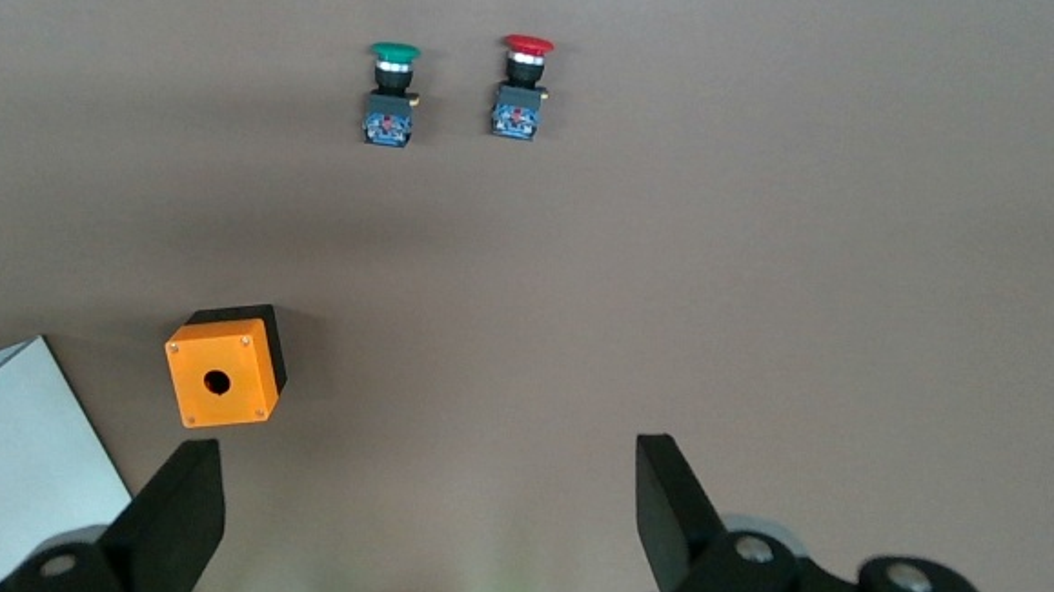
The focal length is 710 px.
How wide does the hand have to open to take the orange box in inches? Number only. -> 3.5
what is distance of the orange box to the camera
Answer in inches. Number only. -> 22.3
